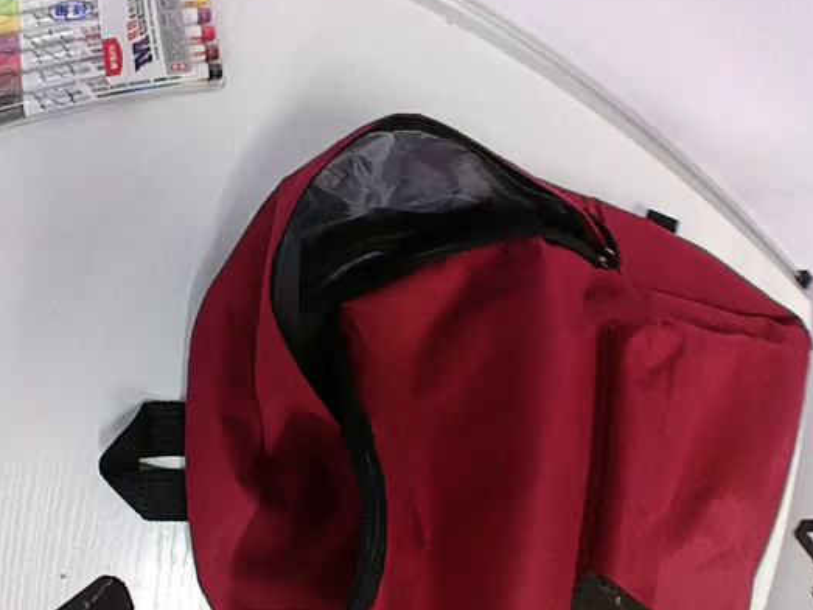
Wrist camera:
(1) Which half of the picture would contain the marker pack at (41, 47), left or right, after a flip that keeps the left and right edges where they are?
Solution: left
(2) Scanning sideways across the image, starting from which edge, left or right, would the marker pack at (41, 47) turn up later?
Solution: right
